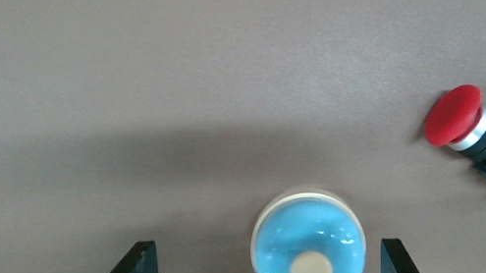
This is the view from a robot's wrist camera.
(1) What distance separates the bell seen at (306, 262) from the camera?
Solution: 18.2 cm.
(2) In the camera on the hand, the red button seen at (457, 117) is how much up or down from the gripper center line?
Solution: 5.1 cm up.
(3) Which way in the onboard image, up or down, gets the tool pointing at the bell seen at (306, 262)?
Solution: Down.
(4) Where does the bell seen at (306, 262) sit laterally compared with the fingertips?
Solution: 1.7 cm to the right.
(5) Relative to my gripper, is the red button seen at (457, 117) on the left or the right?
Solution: Right.
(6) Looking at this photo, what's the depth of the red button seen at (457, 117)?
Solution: 19.3 cm.
